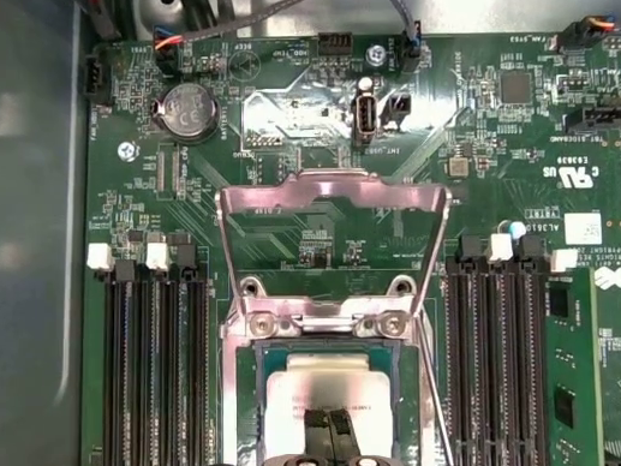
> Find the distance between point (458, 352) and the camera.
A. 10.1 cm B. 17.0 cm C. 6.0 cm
B
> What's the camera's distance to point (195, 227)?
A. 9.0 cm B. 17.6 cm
B
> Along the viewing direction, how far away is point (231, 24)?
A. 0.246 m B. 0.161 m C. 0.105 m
B
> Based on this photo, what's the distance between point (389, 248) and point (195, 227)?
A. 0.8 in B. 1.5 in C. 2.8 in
C
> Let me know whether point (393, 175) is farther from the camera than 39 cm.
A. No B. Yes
A
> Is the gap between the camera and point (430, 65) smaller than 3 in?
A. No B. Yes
A
